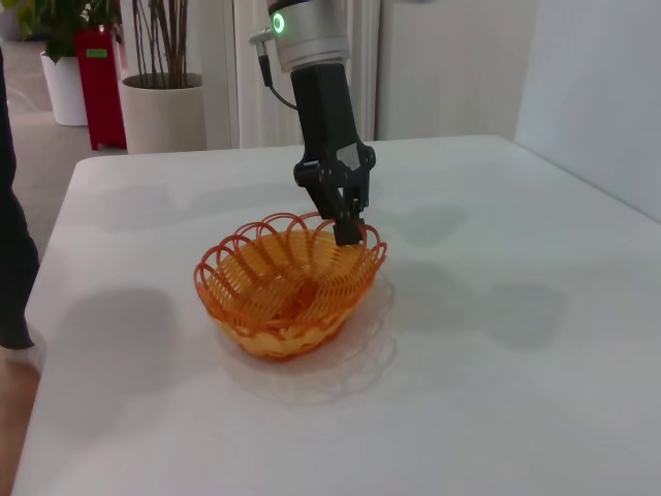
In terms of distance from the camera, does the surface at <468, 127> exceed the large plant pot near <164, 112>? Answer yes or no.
no
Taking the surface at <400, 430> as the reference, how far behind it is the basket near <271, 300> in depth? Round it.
~13 centimeters
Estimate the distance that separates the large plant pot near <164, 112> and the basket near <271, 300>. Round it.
~203 centimeters
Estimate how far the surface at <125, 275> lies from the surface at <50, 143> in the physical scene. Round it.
~306 centimeters
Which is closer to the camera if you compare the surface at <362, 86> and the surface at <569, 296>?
the surface at <569, 296>
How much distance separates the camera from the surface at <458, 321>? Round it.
~46 centimeters
